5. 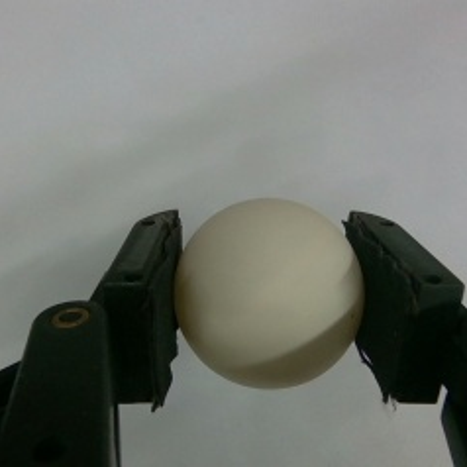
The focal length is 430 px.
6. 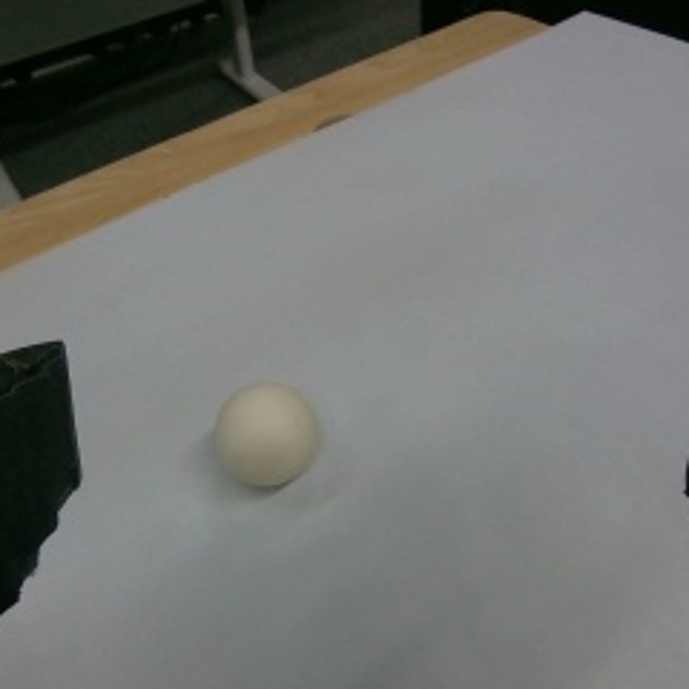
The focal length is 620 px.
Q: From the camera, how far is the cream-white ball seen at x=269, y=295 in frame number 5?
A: 3.2 inches.
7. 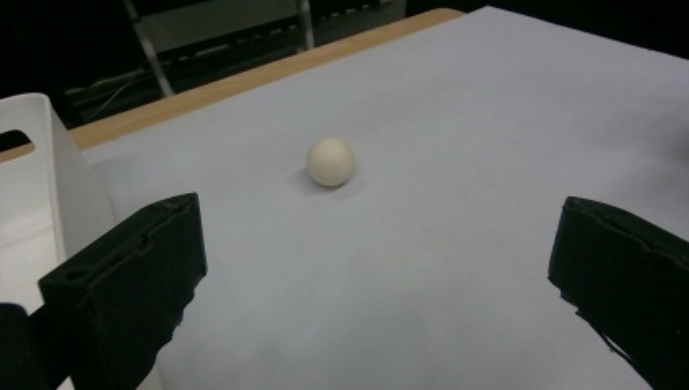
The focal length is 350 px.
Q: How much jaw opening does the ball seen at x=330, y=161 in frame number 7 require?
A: 1.5 inches.
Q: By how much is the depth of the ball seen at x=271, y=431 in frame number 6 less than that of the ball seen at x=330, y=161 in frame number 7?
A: 2.0 inches.
